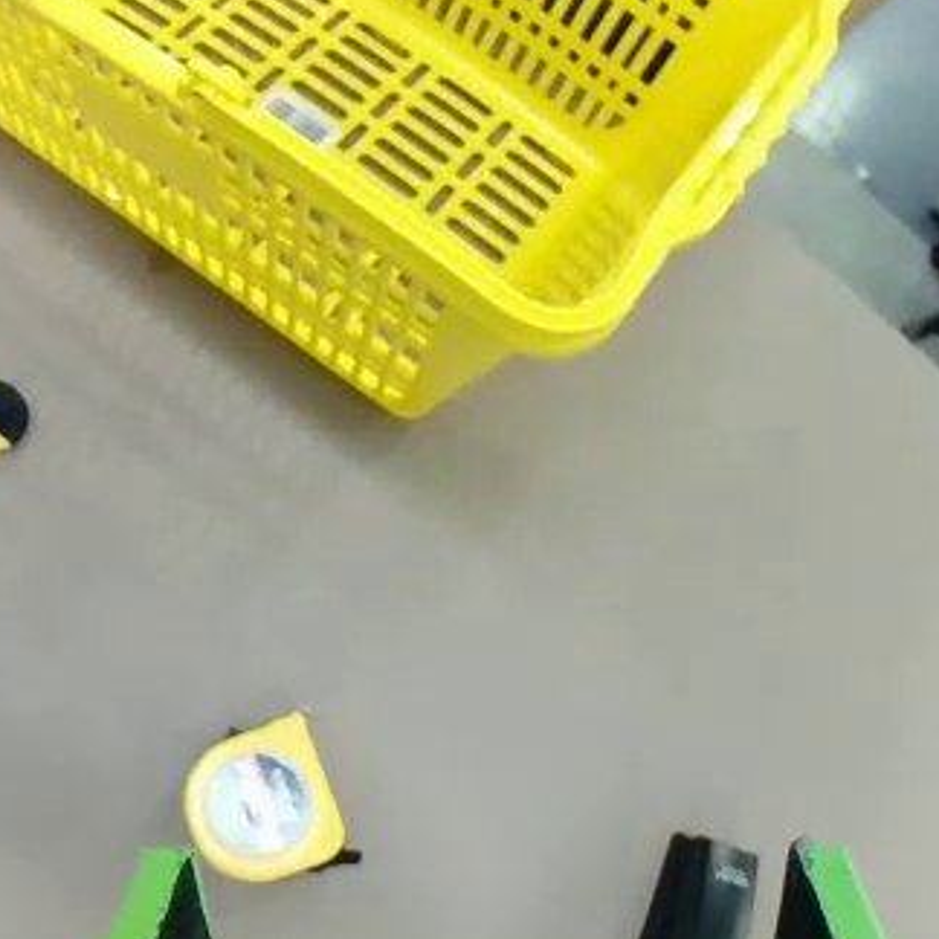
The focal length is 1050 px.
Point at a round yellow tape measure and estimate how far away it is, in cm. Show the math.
Location: (265, 821)
Edges: (232, 735), (286, 875)
Size in pixels = sqrt((286 - 232)^2 + (875 - 735)^2) = 150 px
True size: about 5.9 cm
Depth = focal length * true size / size in pixels = 1050 * 5.9 / 150 = 41.3 cm
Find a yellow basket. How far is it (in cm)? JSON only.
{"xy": [418, 79], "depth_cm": 51.4}
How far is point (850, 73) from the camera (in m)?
1.940
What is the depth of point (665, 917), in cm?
43.2
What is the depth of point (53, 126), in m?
0.391
